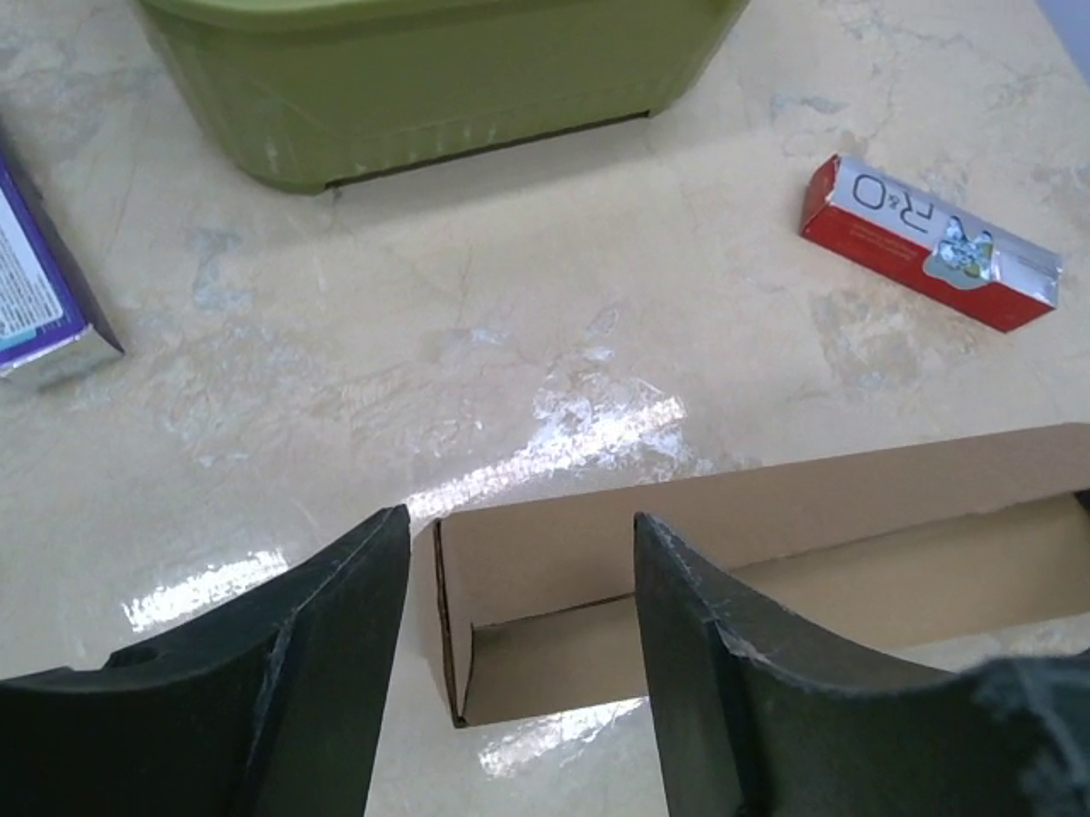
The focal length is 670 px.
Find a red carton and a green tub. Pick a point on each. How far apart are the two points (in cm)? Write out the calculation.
Red carton: at (888, 225), depth ≈ 45.4 cm
Green tub: at (319, 92), depth ≈ 31.4 cm
Offset in the image plane ≈ 34.3 cm
Depth offset = 45.4 - 31.4 = 14.0 cm
Straight-line distance = √(offset in the image plane² + depth offset²) = √(34.3² + 14.0²) = 37.0 cm
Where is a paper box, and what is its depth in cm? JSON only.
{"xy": [940, 540], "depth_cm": 24.2}
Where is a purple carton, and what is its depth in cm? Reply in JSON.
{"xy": [55, 331], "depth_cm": 32.5}
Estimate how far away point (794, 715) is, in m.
0.052
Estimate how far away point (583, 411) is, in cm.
41.6
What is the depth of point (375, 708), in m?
0.118
